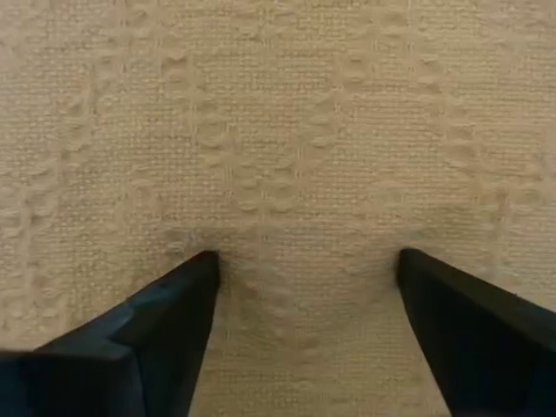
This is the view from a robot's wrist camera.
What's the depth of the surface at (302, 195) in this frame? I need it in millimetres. 102
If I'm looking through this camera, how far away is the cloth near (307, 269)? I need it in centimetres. 10.4
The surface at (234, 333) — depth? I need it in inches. 4.2
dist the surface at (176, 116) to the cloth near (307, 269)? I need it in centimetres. 5.4
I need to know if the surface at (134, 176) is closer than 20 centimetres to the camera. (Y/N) Y.
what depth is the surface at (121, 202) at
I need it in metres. 0.100
